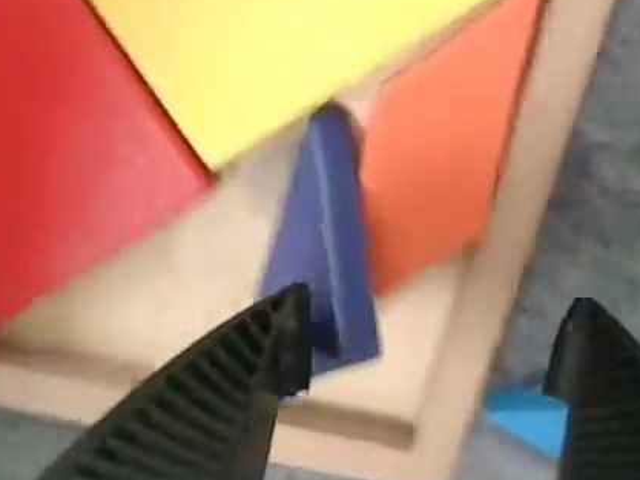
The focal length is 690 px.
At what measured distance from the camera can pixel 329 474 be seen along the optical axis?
16.2 centimetres

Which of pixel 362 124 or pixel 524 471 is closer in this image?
pixel 362 124

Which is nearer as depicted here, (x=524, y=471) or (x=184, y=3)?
(x=184, y=3)

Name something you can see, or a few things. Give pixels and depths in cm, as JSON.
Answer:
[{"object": "yellow triangle", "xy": [244, 16], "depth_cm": 12.3}, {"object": "red triangle", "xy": [37, 123], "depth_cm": 13.2}, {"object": "orange triangle", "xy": [451, 154], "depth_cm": 12.6}]

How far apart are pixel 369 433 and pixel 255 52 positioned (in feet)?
0.272

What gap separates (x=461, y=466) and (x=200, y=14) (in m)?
0.111

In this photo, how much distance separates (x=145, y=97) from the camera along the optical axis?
129mm

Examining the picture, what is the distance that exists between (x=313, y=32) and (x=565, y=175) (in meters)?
0.056

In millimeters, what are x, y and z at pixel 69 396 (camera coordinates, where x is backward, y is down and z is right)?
(-154, 33, -53)

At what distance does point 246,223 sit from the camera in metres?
0.142

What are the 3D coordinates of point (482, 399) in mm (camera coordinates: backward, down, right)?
(-151, 35, 36)

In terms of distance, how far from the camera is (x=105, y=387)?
15.3cm

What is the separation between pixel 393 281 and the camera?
0.135 meters

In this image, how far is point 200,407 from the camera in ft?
0.321

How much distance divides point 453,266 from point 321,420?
4.5 centimetres

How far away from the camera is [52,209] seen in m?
0.137

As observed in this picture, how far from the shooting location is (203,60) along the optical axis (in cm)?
12.6

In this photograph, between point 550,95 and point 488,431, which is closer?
point 550,95
